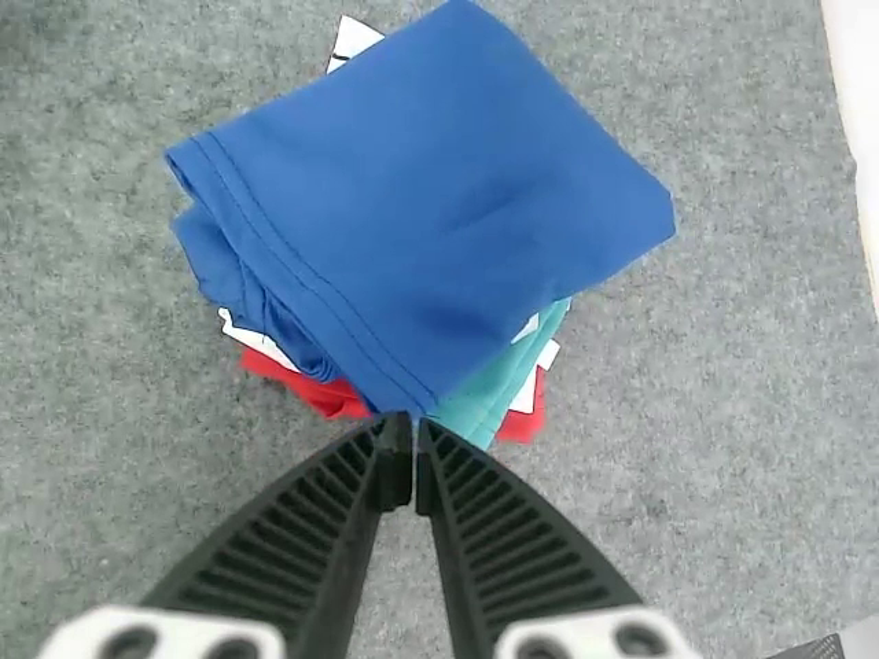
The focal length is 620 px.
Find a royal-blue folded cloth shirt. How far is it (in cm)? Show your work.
Location: (426, 220)
Opposite edges: (238, 325), (564, 88)
Size in pixels = √((564 - 238)² + (325 - 88)²) = 403 px
Actual size ≈ 17.1 cm
Distance from the camera = focal length × actual size / size in pixels = 620 × 17.1 / 403 = 26.3 cm
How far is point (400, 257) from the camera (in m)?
0.24
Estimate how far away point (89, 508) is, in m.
0.27
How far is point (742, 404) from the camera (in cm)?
38.2
